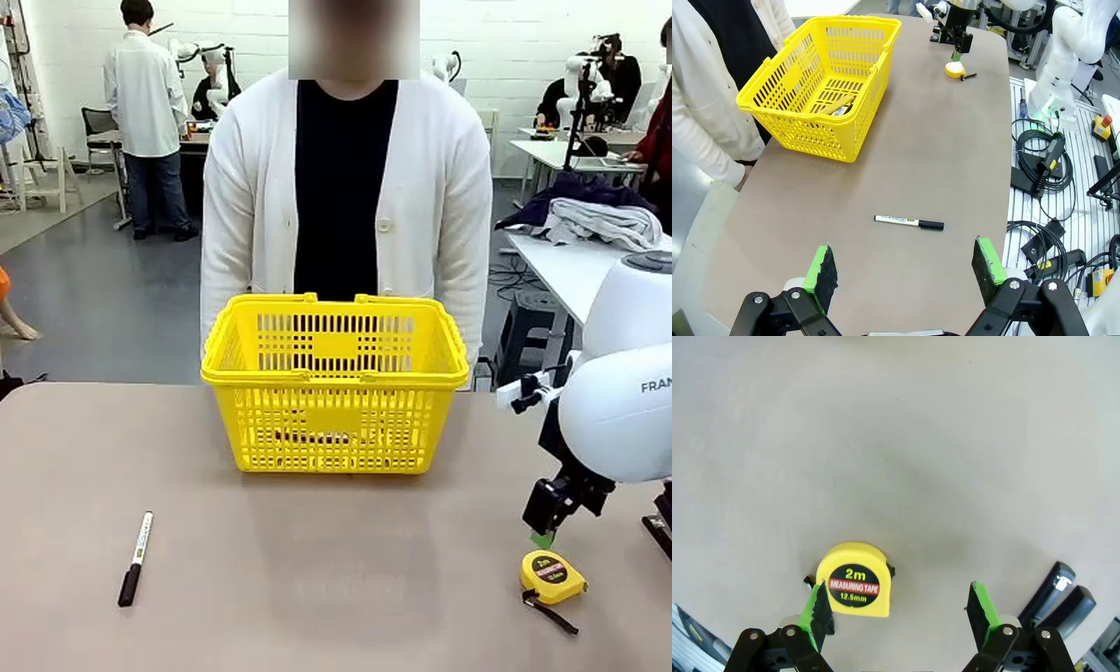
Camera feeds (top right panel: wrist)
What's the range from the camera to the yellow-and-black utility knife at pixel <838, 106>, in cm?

63.6 cm

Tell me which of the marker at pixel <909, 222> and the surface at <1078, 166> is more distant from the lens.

The surface at <1078, 166>

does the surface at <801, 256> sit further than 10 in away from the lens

Yes

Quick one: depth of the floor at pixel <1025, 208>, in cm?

65.6 cm

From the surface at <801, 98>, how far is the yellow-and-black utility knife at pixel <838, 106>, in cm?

10.1 cm

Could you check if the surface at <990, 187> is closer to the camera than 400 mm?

No

